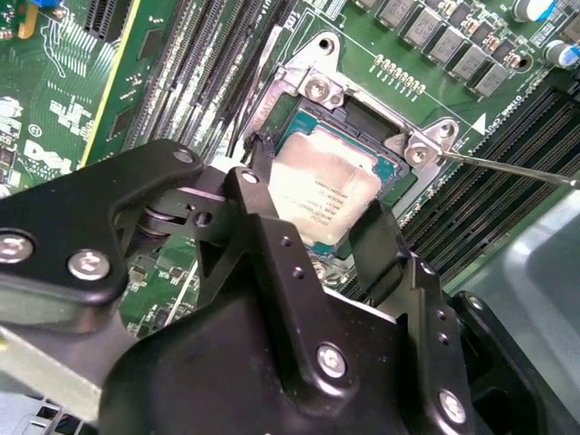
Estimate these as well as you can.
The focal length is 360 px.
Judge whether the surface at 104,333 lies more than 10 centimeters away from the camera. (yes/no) no
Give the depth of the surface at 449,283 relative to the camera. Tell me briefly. Roughly 17.6 centimeters.
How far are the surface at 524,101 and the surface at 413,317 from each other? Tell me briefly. About 9.4 centimeters.
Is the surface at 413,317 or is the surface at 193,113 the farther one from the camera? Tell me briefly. Looks like the surface at 193,113.
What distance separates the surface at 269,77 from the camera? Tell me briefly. It's roughly 13.0 centimeters from the lens.
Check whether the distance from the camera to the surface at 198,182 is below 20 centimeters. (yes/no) yes
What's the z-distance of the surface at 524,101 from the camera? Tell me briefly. Maybe 13.1 centimeters.
